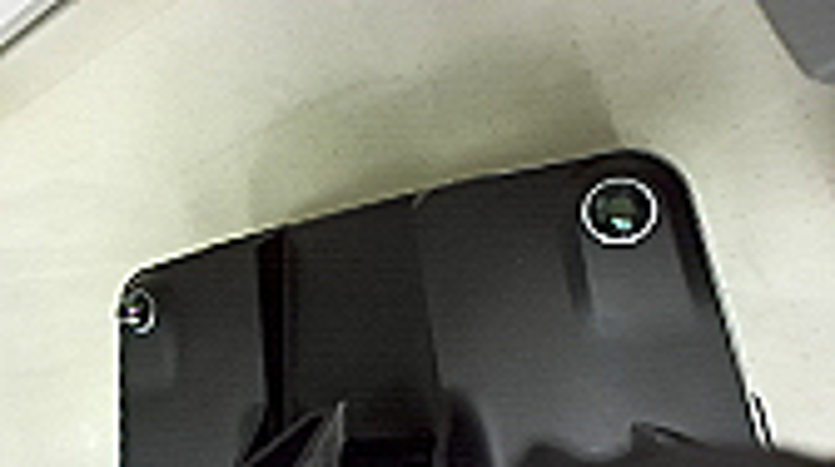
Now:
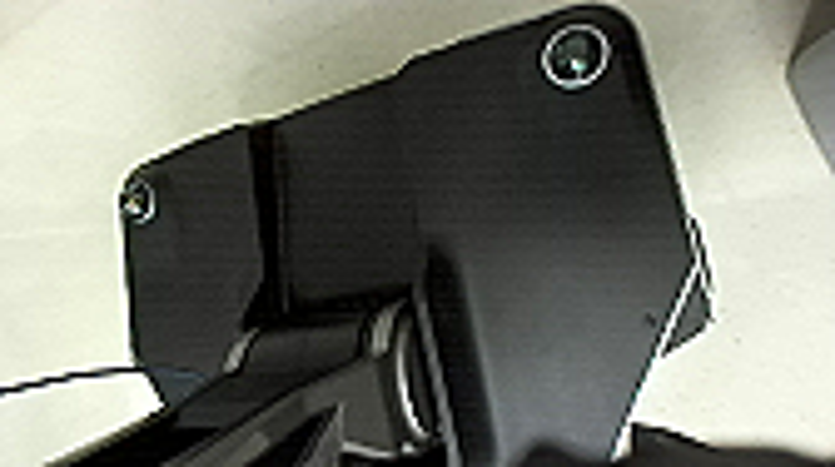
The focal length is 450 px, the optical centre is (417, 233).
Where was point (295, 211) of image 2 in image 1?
[304, 331]
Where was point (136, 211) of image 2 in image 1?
[134, 321]
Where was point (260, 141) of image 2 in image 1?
[270, 255]
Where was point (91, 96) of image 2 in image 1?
[101, 161]
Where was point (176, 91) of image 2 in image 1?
[186, 162]
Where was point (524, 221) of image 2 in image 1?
[558, 384]
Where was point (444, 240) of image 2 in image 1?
[468, 398]
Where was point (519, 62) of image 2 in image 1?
[554, 206]
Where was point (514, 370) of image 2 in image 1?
out of view
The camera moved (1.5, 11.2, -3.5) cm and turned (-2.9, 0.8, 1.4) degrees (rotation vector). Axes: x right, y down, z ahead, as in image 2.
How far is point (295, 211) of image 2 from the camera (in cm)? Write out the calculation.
Match in image 1: (304, 331)
Lens distortion: small
Corrected for the turn = (304, 331) rotated by (2.9, -0.8, -1.4) degrees = (301, 310)
Disparity in y = 310 - 211 = 99 px
Pixels from centre = 310 - 233 = 77 px
Depth = (focal length · move down - pixels from centre · move ahead) / disparity = (450 · 11.2 - 77 · (-3.5)) / 99 = (5040 - (-269.5)) / 99 = 5309.5 / 99 = 53.6 cm
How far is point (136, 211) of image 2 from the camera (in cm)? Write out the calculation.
Match in image 1: (134, 321)
Lens distortion: small
Corrected for the turn = (134, 321) rotated by (2.9, -0.8, -1.4) degrees = (130, 305)
Disparity in y = 305 - 211 = 94 px
Pixels from centre = 305 - 233 = 72 px
Depth = (focal length · move down - pixels from centre · move ahead) / disparity = (450 · 11.2 - 72 · (-3.5)) / 94 = (5040 - (-252)) / 94 = 5292 / 94 = 56.3 cm
